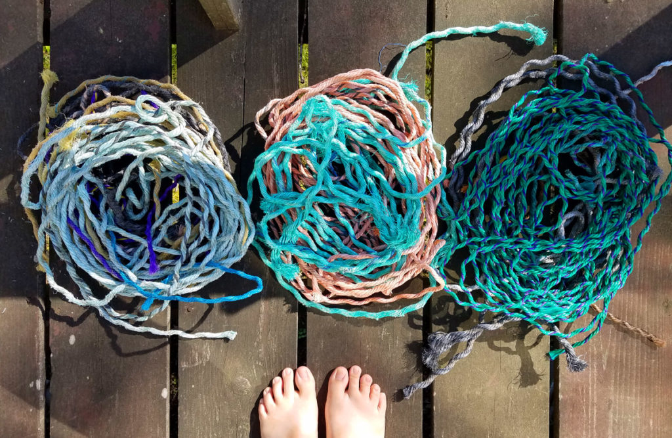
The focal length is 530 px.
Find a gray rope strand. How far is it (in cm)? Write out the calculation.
Pixel: (447, 343)
Edges: (403, 390), (505, 315)
Span in the image = sqrt((505 - 403)^2 + (390 - 315)^2) = 127 px
Physical span: about 17.3 cm
Distance from the camera = focal length * physical span / span in the image = 530 * 17.3 / 127 = 72.2 cm
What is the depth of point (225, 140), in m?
0.718
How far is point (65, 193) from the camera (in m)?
0.658
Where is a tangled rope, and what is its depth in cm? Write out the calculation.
Pixel: (353, 188)
Edges: (323, 309), (411, 43)
Span in the image = sqrt((411 - 323)^2 + (309 - 43)^2) = 280 px
Physical span: about 36.1 cm
Distance from the camera = focal length * physical span / span in the image = 530 * 36.1 / 280 = 68.3 cm
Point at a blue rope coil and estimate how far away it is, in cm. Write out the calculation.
Pixel: (134, 200)
Edges: (48, 71), (201, 335)
Span in the image = sqrt((201 - 48)^2 + (335 - 71)^2) = 305 px
Physical span: about 39.1 cm
Distance from the camera = focal length * physical span / span in the image = 530 * 39.1 / 305 = 67.9 cm
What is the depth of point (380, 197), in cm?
66.6
